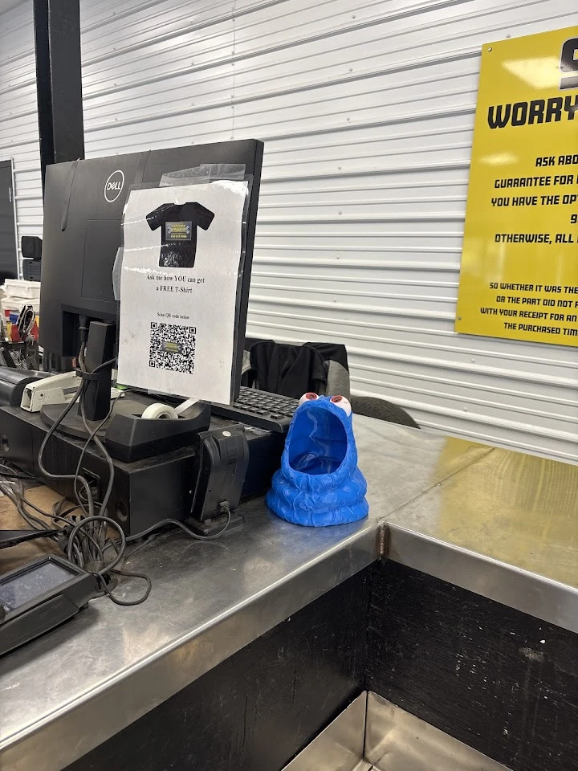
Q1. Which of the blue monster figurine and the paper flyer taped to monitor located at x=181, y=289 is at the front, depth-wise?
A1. The paper flyer taped to monitor.

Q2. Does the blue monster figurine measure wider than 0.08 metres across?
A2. Yes.

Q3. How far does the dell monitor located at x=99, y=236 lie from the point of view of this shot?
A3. 1.010 metres.

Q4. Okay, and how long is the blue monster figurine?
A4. 0.176 metres.

